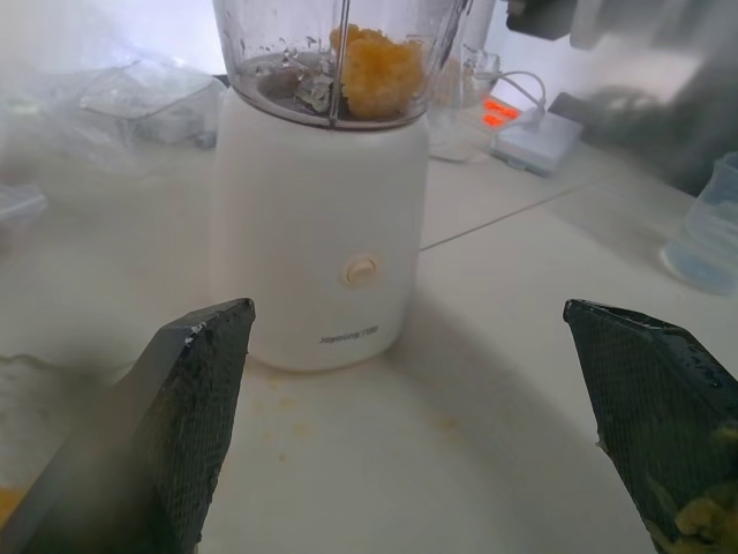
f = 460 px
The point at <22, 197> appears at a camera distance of 0.317 m.
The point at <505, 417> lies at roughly 0.275 m from the camera.
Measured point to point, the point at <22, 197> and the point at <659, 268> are 0.563 m apart.
